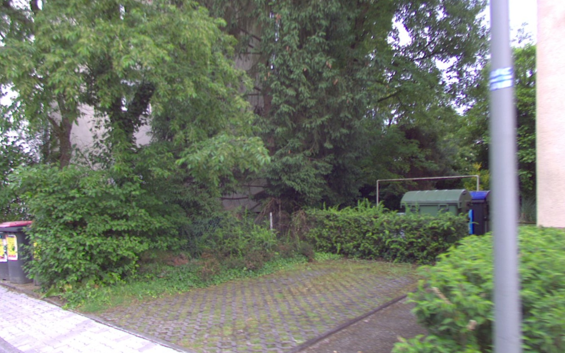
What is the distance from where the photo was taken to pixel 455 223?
7830 mm

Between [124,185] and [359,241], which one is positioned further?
[359,241]

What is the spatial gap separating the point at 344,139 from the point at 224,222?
12.9ft

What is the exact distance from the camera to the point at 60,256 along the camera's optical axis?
18.5 feet

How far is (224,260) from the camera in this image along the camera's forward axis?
7845mm

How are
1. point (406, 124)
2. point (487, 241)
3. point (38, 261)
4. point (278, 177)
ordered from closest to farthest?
point (487, 241) < point (38, 261) < point (278, 177) < point (406, 124)

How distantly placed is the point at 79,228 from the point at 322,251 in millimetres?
5617

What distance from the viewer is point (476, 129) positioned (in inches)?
1098

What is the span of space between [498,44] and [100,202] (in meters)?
5.82

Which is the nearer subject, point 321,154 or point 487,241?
point 487,241

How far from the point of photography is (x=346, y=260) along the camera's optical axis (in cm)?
919

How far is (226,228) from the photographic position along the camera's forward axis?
31.7ft

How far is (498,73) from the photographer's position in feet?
6.91

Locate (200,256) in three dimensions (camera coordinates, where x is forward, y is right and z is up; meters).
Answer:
(7.98, -1.63, -1.54)

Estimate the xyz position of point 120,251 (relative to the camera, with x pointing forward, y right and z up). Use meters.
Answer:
(6.21, -2.53, -1.14)

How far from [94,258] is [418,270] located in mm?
5697

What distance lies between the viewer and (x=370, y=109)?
10.9 m

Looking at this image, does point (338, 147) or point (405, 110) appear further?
point (405, 110)

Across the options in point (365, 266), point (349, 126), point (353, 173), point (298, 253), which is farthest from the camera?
point (353, 173)

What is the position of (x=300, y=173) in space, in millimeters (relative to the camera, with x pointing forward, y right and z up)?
(10187, 434, 69)

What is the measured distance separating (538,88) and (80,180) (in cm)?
694

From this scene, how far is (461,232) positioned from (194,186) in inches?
266

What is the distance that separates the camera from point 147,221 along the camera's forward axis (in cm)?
671
